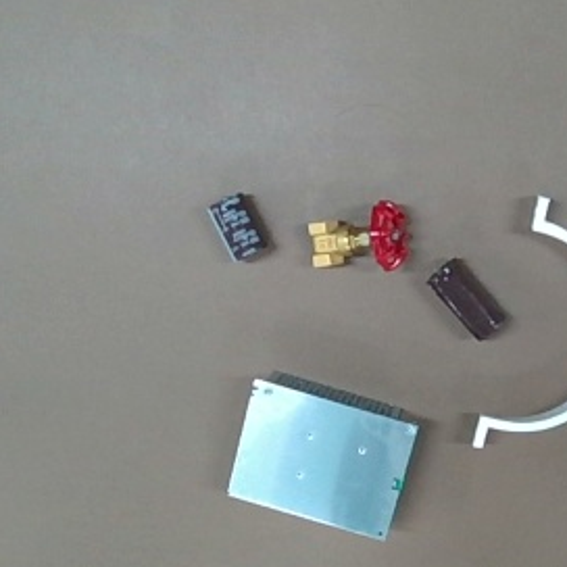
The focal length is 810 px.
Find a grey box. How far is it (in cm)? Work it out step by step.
Position in the image: (324, 451)
Edge pixels: (241, 430), (406, 478)
Apparent span = √((406 - 241)² + (478 - 430)²) = 172 px
True span ≈ 13.2 cm
Distance = focal length · true span / apparent span = 810 · 13.2 / 172 = 62.2 cm
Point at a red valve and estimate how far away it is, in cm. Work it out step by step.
Position in the image: (388, 240)
Edge pixels: (388, 201), (388, 269)
Apparent span = 269 - 201 = 68 px
True span ≈ 5.0 cm
Distance = focal length · true span / apparent span = 810 · 5.0 / 68 = 59.6 cm
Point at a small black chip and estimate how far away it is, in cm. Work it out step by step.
Position in the image: (236, 219)
Edge pixels: (225, 197), (253, 257)
Apparent span = √((253 - 225)² + (257 - 197)²) = 66 px
True span ≈ 5.0 cm
Distance = focal length · true span / apparent span = 810 · 5.0 / 66 = 61.4 cm
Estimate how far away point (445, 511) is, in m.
0.662
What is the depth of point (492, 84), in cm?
60.5
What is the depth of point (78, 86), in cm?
62.8
